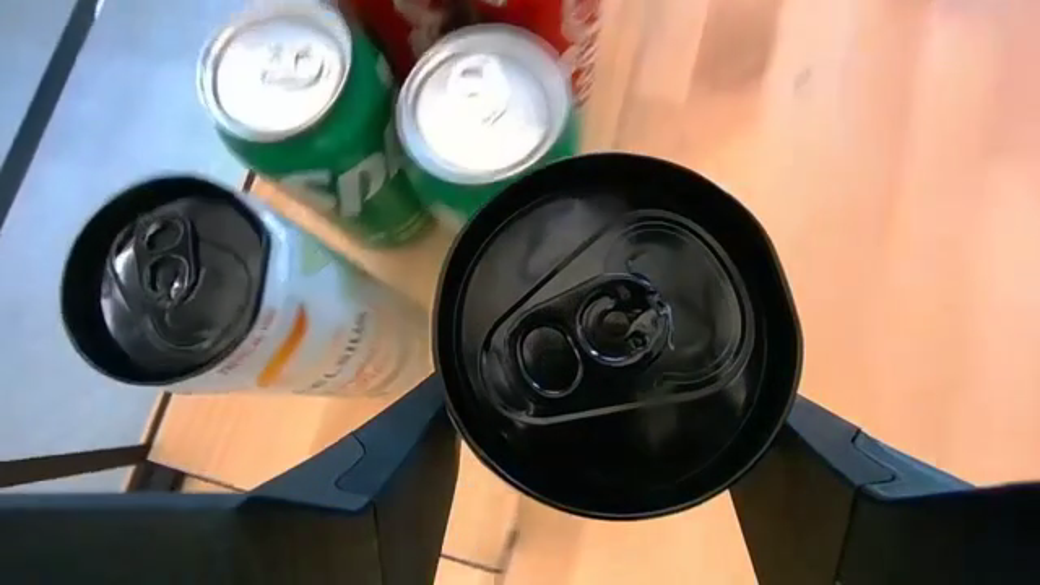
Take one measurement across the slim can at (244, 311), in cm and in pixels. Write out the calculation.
Actual span ≈ 5.0 cm
Edges: (243, 388), (246, 199)
Apparent span = √((246 - 243)² + (388 - 199)²) = 189 px
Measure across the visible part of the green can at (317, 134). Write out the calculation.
Actual span ≈ 5.9 cm
Edges: (273, 178), (386, 66)
Apparent span = √((386 - 273)² + (178 - 66)²) = 159 px
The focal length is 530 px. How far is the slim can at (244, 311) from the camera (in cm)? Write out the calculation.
Distance from the camera = focal length · actual span / apparent span = 530 · 5.0 / 189 = 14.0 cm
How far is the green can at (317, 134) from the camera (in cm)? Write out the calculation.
Distance from the camera = focal length · actual span / apparent span = 530 · 5.9 / 159 = 19.7 cm
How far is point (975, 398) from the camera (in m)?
0.299
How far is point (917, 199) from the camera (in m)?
0.325
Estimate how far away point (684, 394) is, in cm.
7.7
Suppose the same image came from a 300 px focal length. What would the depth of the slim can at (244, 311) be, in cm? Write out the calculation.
Distance from the camera = focal length · actual span / apparent span = 300 · 5.0 / 189 = 7.9 cm
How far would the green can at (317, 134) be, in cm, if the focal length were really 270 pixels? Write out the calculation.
Distance from the camera = focal length · actual span / apparent span = 270 · 5.9 / 159 = 10.0 cm
